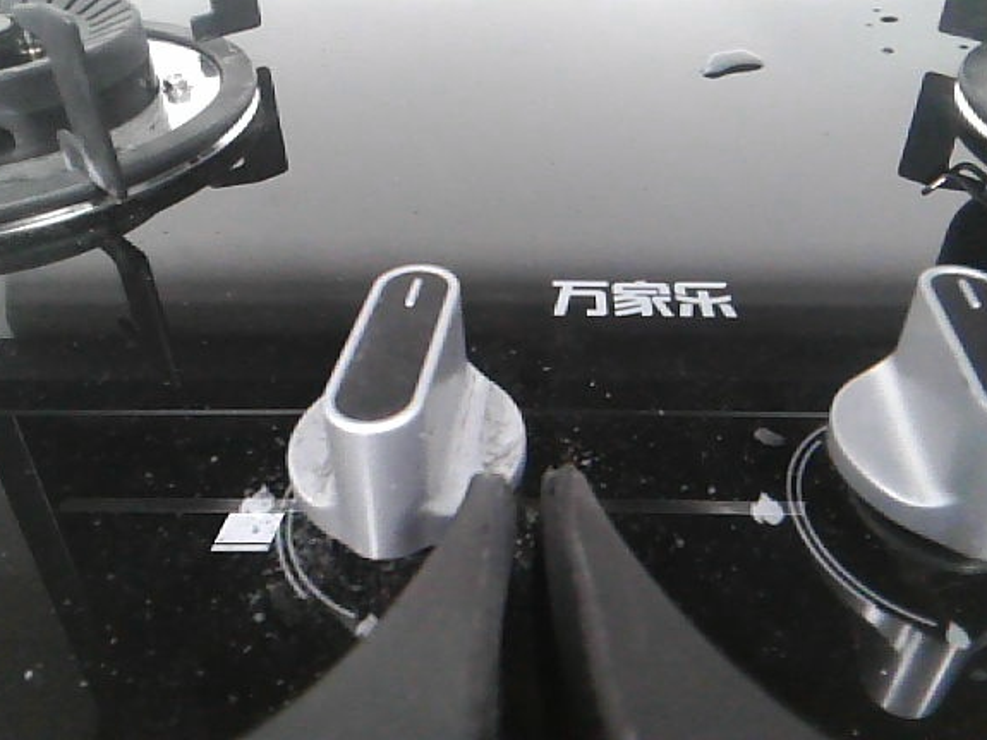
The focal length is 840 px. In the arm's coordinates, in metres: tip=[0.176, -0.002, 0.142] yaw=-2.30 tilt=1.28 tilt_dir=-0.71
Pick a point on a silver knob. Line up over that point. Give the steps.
Silver knob: pixel (402, 414)
Spot straight below the gripper: (528, 665)
Offset right in the picture ≈ -0.017 m
Offset up in the picture ≈ 0.017 m
Picture right, in the arm's axes = (cos(yaw), sin(yaw)) = (cos(-2.30), sin(-2.30)) = (-0.666, -0.746)
Picture up, in the arm's axes = (-sin(yaw), cos(yaw)) = (0.746, -0.666)
Move = offset right × picture right + offset up × picture up = -0.017 × (-0.666, -0.746) + 0.017 × (0.746, -0.666) = (0.024, 0.001) m
Goal = tip + move = (0.176, -0.002) + (0.024, 0.001) = (0.200, -0.001) m
Distance to move = √(0.024² + 0.001²) = 0.024 m
Lined up to begin with (within 0.02 m)? 0.024 ≥ 0.02, so no
